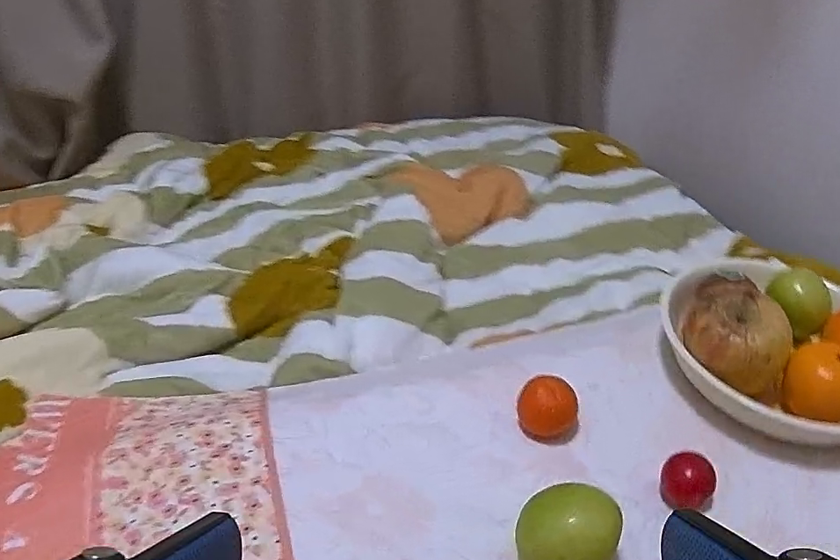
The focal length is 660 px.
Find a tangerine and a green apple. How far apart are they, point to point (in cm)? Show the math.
Tangerine: at (546, 408), depth ≈ 37.2 cm
Green apple: at (571, 523), depth ≈ 28.1 cm
Gap in the image plane ≈ 4.6 cm
Depth gap = 37.2 - 28.1 = 9.1 cm
Total distance = √(gap in the image plane² + depth gap²) = √(4.6² + 9.1²) = 10.2 cm
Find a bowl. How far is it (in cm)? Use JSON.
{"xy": [742, 408], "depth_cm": 36.3}
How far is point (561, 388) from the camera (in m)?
0.38
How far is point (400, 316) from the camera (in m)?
0.72
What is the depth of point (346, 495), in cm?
35.0
